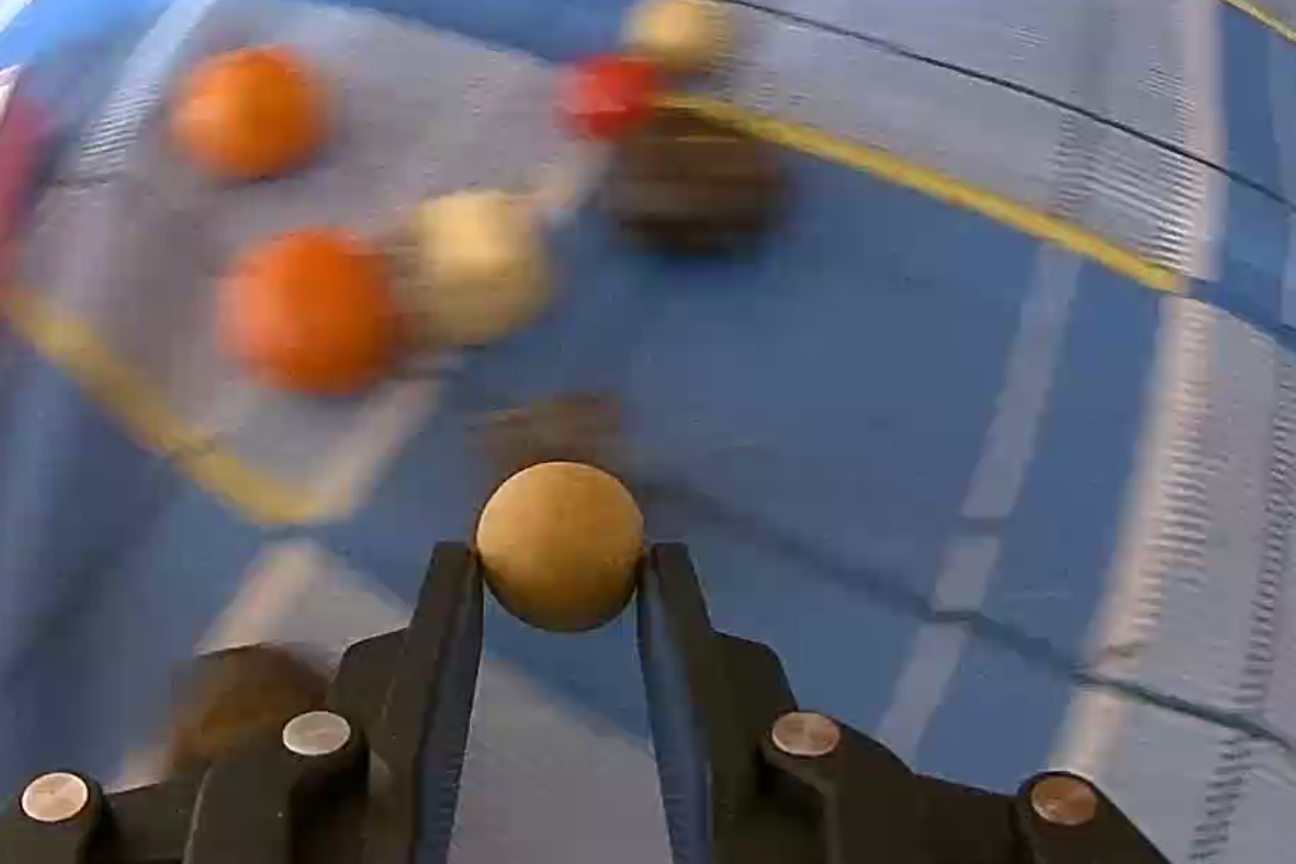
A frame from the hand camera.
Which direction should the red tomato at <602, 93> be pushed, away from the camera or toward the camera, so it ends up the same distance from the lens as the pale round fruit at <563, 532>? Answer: toward the camera
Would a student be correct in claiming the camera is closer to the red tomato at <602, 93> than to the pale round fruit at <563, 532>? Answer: no
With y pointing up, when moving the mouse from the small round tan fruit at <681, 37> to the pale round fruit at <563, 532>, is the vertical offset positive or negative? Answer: negative
